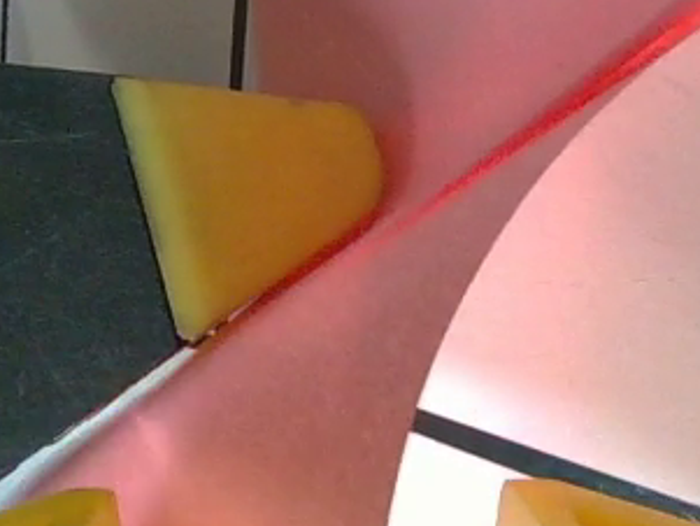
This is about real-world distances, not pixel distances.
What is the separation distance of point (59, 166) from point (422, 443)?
0.227ft

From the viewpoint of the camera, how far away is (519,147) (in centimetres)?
12.8

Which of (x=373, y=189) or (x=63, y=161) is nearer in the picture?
(x=63, y=161)

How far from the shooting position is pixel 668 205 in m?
0.114

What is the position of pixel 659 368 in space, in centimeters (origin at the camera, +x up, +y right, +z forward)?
(-1.3, 3.8, 11.7)

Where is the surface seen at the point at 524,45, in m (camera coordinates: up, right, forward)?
(0.030, 0.024, 0.127)

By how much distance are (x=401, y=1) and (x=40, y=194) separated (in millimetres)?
63

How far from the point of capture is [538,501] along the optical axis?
0.086 m

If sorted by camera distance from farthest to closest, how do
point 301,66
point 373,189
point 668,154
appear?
1. point 301,66
2. point 373,189
3. point 668,154

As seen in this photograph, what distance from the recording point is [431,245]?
0.452ft

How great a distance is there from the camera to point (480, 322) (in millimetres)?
135

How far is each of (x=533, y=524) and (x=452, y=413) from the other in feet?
0.185

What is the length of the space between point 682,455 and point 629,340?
1.5cm

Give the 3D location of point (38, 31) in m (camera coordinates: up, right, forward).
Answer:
(0.058, -0.079, 0.223)

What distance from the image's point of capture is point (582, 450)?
0.125 m

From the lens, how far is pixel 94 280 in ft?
0.381

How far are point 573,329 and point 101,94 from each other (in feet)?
0.225

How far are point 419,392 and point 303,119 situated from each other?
0.045m

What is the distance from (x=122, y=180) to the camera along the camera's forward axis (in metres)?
0.114

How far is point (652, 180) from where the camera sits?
0.116m

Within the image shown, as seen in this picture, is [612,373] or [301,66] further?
[301,66]

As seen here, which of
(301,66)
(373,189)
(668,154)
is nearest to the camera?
(668,154)
